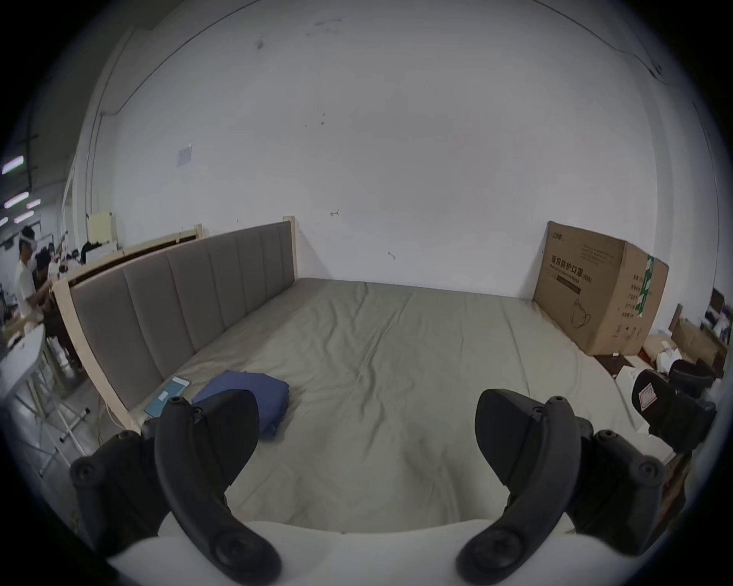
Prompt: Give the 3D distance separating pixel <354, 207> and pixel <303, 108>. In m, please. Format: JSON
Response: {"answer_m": 0.73}

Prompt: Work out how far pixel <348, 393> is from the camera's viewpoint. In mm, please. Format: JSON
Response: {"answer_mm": 500}

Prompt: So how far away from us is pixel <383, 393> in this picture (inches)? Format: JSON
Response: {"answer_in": 20}

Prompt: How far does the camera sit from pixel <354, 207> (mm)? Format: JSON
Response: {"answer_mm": 1139}

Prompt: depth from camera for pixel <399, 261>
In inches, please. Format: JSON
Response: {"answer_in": 47}

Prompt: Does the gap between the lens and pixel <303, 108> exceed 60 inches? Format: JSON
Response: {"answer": false}

